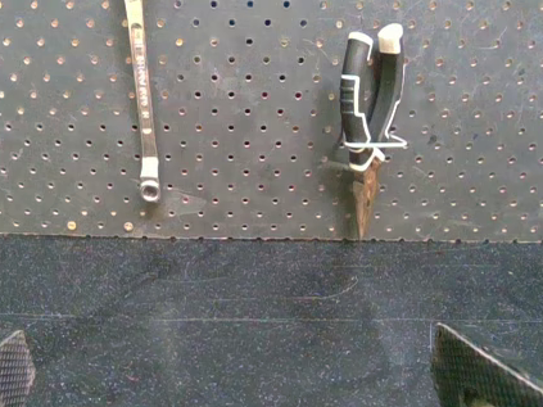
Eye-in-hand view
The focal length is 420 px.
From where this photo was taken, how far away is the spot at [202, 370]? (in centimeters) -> Roughly 26.2 cm.
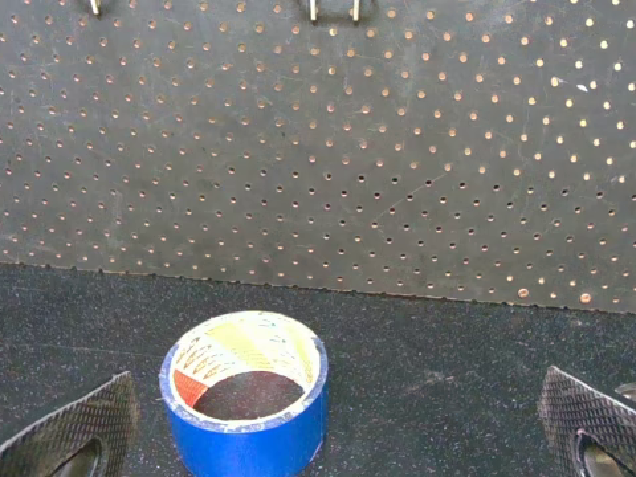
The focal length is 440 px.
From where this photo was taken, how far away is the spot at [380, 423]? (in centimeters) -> Roughly 26.5 cm.
